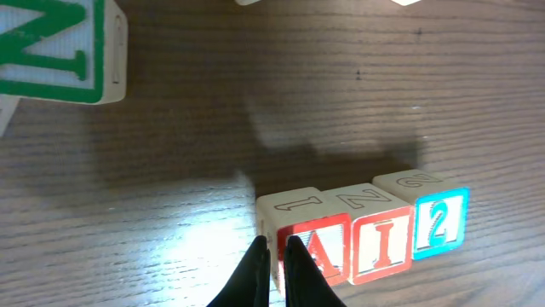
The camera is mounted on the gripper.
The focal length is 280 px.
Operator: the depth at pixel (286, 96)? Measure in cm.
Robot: 12 cm
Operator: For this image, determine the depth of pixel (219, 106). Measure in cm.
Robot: 11 cm
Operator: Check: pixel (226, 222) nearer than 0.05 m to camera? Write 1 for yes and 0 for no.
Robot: 0
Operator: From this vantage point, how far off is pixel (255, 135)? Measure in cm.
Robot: 12 cm
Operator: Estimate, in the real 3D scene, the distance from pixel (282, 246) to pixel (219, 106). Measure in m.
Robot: 0.06 m
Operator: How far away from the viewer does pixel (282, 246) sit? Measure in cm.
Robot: 10 cm
